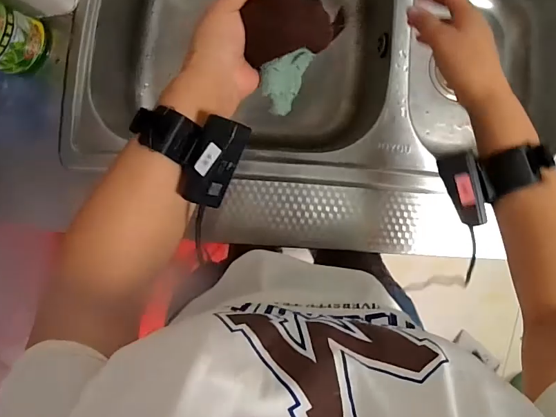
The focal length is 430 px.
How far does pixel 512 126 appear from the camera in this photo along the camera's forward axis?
1.003 ft

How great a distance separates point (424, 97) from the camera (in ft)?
2.177

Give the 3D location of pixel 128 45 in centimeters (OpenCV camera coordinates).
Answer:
(-24.3, -25.8, 61.1)

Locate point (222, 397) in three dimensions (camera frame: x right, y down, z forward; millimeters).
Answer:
(-34, 107, 225)

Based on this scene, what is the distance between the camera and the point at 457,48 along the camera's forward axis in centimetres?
31.7

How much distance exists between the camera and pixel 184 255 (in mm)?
954

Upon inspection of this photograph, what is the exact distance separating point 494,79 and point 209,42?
240mm

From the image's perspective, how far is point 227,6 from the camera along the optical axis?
1.107 feet

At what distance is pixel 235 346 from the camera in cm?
26.4

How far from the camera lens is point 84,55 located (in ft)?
1.651

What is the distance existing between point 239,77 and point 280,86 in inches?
1.58

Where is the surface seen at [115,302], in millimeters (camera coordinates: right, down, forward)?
(-123, 68, 295)

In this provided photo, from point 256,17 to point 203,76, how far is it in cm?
7.0

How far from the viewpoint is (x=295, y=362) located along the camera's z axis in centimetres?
25.7

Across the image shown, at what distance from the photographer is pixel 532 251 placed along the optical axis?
0.983 feet

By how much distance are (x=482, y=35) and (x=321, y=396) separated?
311 mm

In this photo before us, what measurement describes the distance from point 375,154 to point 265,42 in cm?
36.5
